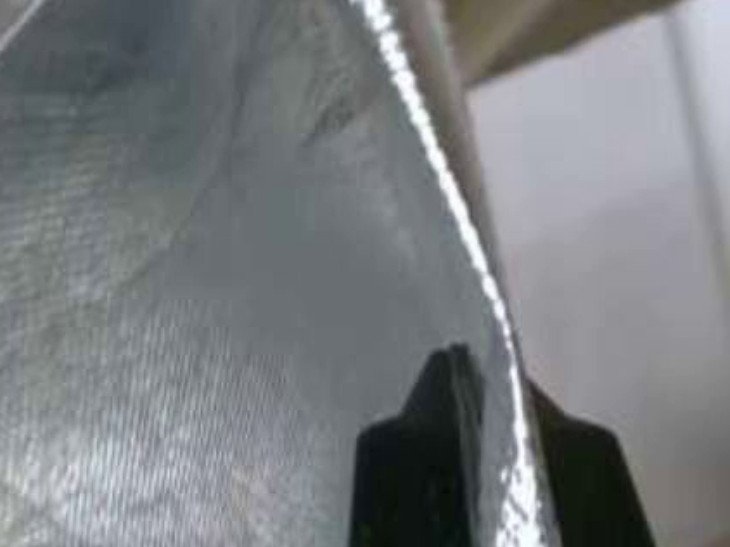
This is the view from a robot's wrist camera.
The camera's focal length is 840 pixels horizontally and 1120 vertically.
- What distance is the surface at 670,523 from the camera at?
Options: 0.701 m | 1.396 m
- 1.396 m
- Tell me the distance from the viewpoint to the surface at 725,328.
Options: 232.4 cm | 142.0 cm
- 142.0 cm
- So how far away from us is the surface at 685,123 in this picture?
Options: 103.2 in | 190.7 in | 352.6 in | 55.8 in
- 55.8 in
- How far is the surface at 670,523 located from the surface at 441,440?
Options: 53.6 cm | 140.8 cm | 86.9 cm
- 140.8 cm
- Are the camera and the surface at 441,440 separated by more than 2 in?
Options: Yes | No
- Yes
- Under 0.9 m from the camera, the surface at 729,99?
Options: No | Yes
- No
